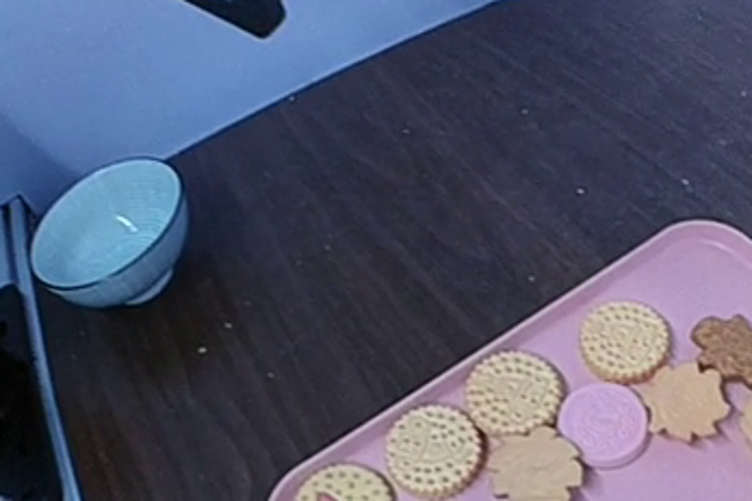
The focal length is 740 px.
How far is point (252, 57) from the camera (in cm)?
58.7
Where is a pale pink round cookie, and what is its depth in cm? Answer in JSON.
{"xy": [605, 415], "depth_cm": 34.7}
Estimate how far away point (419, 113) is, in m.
0.527
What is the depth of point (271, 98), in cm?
61.8
